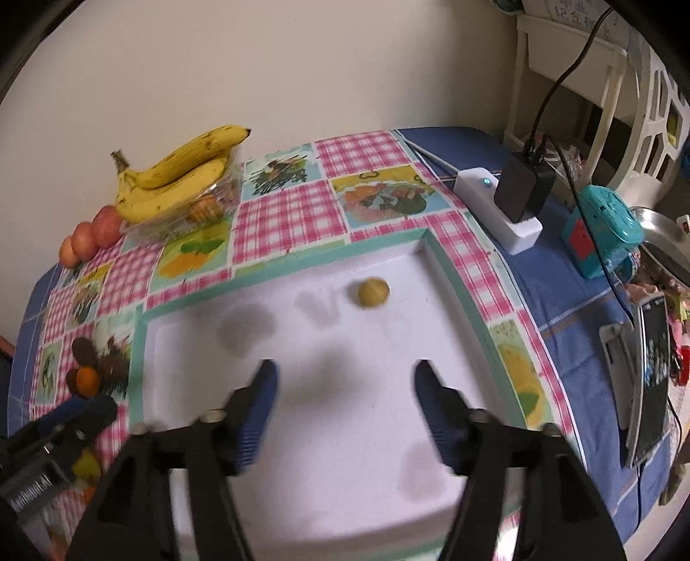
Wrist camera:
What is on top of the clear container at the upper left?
It is a pair of ripe yellow bananas.
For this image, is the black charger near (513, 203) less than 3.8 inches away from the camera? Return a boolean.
false
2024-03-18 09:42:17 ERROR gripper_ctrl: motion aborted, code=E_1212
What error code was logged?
The logged error code is E_1212.
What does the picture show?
A gripper's black jaws reach over a white tray with a green rim holding one small round fruit, on a table with a checked, fruit-patterned cloth, with other fruit and some electrical items around it.
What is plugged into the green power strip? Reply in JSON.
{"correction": "the power strip is white, not green", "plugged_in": "a black adapter"}
